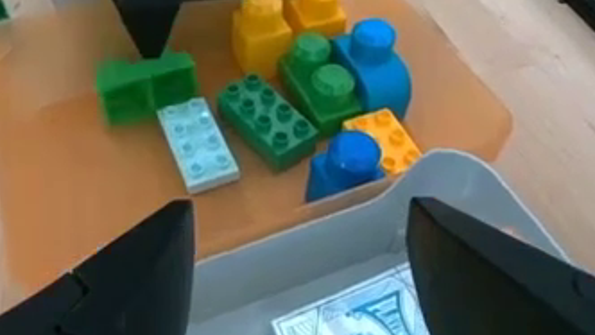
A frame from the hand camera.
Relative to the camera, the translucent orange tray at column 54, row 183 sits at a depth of 348mm.
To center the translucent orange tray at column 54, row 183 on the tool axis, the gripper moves 124mm to the left and 101mm down.
